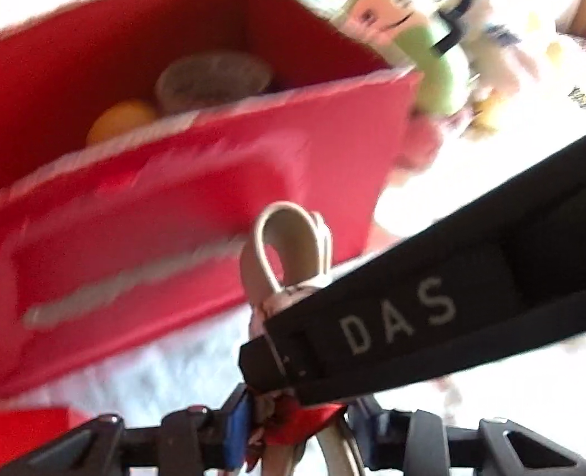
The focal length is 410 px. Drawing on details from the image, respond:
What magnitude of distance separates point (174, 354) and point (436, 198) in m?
0.219

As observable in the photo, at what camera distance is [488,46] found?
30.9cm

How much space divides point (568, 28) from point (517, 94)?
4.322 feet

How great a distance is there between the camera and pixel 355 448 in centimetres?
10.7

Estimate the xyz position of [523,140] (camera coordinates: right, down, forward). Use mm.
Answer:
(234, -107, 371)

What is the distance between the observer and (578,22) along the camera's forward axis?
1.090m

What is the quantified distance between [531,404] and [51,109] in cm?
38.4

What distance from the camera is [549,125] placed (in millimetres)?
399

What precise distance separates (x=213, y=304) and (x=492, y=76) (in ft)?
0.998

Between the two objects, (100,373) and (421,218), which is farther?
(421,218)

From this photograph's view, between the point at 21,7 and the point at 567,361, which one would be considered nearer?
the point at 567,361

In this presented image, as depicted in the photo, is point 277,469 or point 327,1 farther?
point 327,1

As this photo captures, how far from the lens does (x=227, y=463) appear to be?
0.089 m

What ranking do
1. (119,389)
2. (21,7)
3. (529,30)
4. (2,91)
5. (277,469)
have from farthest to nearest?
(21,7) > (529,30) > (2,91) > (119,389) > (277,469)

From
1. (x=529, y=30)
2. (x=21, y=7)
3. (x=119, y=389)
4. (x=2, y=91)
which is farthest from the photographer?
(x=21, y=7)

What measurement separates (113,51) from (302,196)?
0.194 metres

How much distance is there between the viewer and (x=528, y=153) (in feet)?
1.174

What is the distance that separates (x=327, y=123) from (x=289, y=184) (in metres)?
0.030

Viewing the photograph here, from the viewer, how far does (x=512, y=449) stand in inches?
2.72

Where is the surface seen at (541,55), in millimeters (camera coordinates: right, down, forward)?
(228, -180, 308)

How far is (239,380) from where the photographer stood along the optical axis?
210 millimetres

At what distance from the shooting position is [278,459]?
0.369ft

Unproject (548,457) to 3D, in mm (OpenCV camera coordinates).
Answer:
(55, 45, 66)
